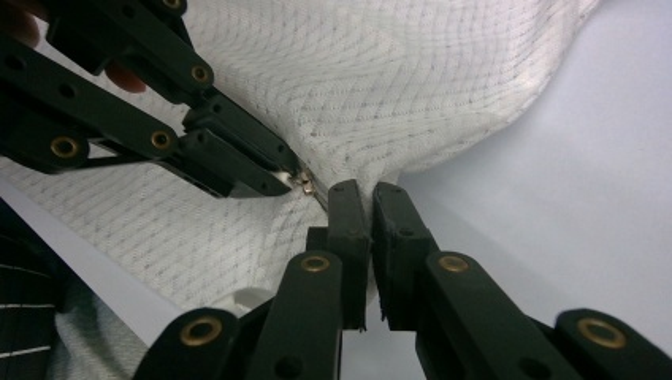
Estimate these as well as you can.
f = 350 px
**Camera-to-zipper slider located at column 306, row 186 range? No need to be exact.**
~112 millimetres.

**camera to the spot at column 263, row 48 distance pls
No need to be exact.**
~155 millimetres.

**what is distance between the zipper slider located at column 306, row 186 and the spot at column 569, row 238
No need to be exact.**
~114 millimetres.

**Give me the range from the camera to the spot at column 569, row 238. No need to be exact.**
~143 millimetres.

**Less than 68 millimetres from the camera: is that where the spot at column 550, row 49 is? (yes/no)**
No.

**what is distance of the spot at column 173, row 157 to the camera
No need to be exact.**
~102 millimetres.

**Given the spot at column 236, row 276 and the spot at column 265, row 317, return the one closer to the camera.**
The spot at column 265, row 317.

**What is the Euclidean distance between the spot at column 265, row 317 and the spot at column 173, row 157? No need to be exact.**
~61 millimetres.

